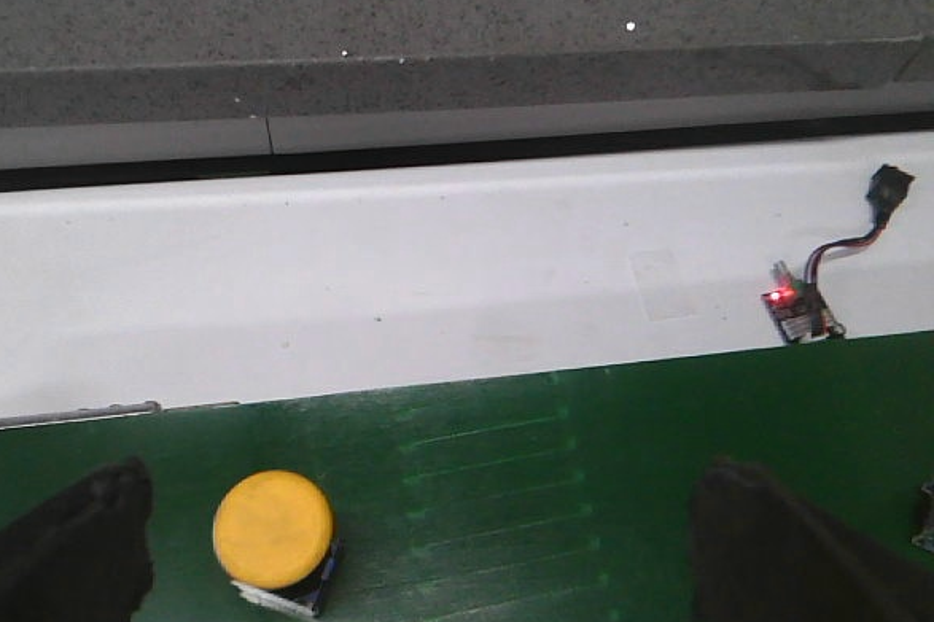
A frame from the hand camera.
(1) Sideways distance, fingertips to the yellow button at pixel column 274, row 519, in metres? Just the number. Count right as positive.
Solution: -0.047
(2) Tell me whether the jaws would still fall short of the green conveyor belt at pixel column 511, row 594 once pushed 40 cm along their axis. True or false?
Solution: False.
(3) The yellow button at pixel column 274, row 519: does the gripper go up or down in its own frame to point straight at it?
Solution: down
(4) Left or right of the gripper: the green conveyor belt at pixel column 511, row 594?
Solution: right
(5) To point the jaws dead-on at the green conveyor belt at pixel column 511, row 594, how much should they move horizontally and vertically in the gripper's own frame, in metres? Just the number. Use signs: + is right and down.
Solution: 0.038, 0.139
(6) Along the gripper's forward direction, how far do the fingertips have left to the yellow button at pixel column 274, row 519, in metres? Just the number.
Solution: 0.120
